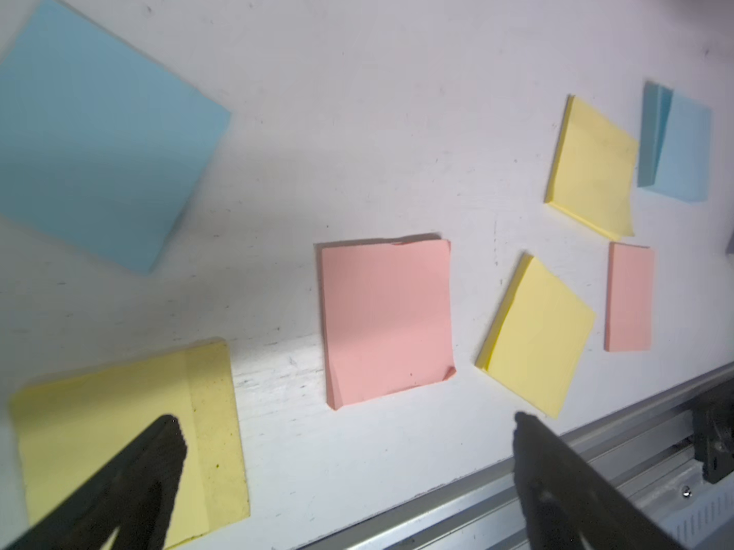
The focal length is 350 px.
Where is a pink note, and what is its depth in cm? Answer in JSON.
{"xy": [384, 282], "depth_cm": 18.8}
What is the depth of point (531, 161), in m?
0.234
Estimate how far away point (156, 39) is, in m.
0.151
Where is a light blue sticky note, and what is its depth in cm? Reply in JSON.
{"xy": [85, 136], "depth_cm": 14.1}
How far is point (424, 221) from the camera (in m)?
0.202
